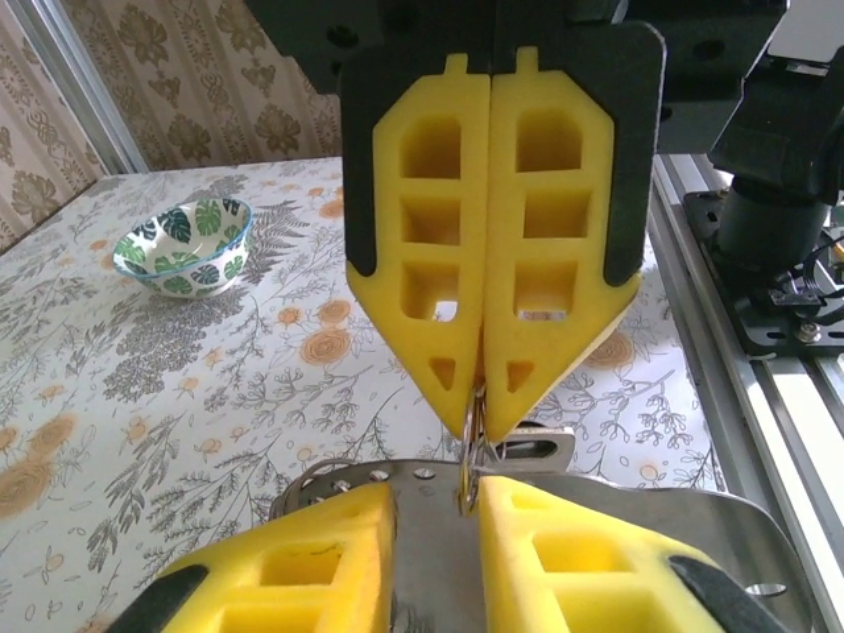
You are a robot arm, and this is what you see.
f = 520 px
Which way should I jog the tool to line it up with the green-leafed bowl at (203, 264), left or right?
left

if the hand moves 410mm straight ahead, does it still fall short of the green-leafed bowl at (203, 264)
no

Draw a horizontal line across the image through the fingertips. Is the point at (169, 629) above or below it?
below

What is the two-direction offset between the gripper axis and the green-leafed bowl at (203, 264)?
184mm left, 71mm down

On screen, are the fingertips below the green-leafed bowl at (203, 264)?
yes

